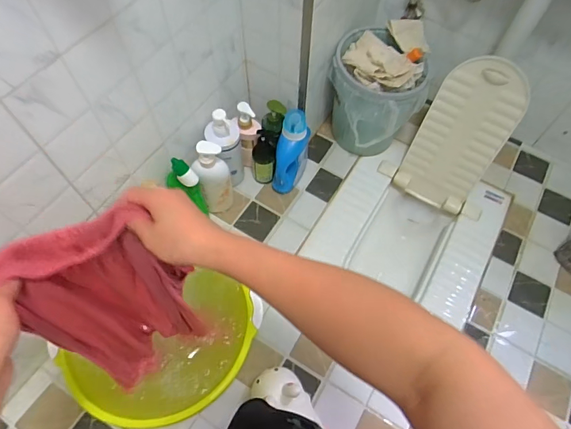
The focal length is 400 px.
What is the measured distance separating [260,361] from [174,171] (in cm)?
47.1

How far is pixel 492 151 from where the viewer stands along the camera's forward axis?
3.359ft

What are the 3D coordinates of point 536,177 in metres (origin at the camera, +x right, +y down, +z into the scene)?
(0.814, -0.122, 1.244)

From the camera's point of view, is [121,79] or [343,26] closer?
[121,79]

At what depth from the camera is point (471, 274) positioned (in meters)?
1.038

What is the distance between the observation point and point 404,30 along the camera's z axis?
102.2 cm

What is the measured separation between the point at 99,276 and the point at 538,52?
1199 mm

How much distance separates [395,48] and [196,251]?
0.897 metres

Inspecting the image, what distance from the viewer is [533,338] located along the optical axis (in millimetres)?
933

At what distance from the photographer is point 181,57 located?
0.789 metres

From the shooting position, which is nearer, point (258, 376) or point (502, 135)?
point (258, 376)

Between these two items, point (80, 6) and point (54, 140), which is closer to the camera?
point (80, 6)

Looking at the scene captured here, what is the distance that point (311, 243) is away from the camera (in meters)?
1.041

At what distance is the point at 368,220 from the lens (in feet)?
3.591

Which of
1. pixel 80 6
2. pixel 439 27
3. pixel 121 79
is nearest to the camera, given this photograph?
pixel 80 6

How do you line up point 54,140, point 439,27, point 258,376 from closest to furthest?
point 54,140 → point 258,376 → point 439,27

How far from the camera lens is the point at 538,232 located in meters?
1.143

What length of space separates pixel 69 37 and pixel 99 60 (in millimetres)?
64

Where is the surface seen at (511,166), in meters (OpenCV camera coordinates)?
(0.710, -0.152, 1.207)

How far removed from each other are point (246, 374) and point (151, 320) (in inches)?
12.38

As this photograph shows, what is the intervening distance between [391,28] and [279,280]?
3.012ft

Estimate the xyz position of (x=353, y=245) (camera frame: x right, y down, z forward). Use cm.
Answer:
(18.3, 8.3, 105.7)

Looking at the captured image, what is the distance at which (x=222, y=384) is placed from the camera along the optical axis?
75.9 centimetres
